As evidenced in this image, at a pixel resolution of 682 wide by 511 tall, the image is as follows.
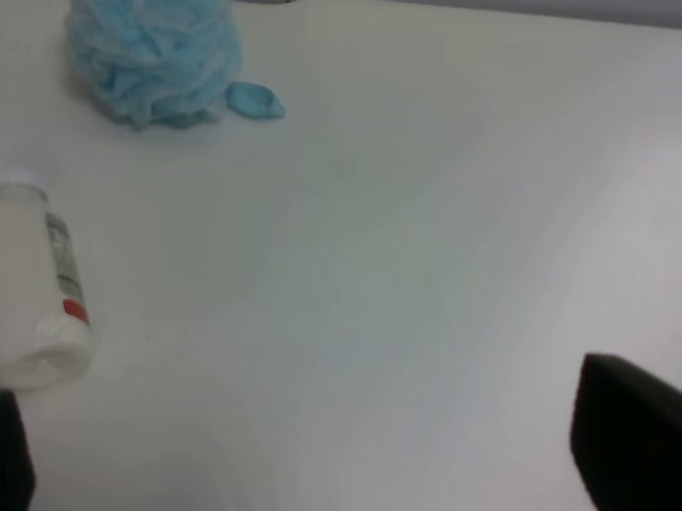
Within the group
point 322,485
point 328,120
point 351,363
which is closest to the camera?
point 322,485

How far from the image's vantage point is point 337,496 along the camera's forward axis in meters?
0.358

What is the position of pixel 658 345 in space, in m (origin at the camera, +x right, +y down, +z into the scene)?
(0.197, 0.048, 0.418)

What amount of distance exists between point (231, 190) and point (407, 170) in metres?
0.133

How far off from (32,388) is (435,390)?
0.235 m

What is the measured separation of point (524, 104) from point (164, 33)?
288 mm

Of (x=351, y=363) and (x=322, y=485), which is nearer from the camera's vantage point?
(x=322, y=485)

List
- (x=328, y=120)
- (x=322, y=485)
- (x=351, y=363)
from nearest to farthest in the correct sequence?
(x=322, y=485) → (x=351, y=363) → (x=328, y=120)

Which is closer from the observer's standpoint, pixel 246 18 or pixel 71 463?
pixel 71 463

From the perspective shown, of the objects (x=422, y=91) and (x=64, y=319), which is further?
(x=422, y=91)

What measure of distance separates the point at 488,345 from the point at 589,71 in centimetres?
29.6

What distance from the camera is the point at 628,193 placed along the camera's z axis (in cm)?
49.1

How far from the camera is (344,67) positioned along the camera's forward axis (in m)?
0.563

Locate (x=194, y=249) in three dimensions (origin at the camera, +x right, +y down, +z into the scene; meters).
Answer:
(-0.105, -0.013, 0.449)

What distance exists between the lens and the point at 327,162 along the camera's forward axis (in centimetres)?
50.0

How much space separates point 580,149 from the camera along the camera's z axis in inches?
20.29

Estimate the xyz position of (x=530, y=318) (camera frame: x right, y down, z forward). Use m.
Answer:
(0.119, 0.032, 0.425)

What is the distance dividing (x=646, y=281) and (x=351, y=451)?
233 mm

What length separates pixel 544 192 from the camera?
489mm

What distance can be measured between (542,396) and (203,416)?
202 millimetres

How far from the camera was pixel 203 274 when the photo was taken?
1.436 feet

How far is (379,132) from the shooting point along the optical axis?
0.520 m

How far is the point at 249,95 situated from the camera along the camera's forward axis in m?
0.524
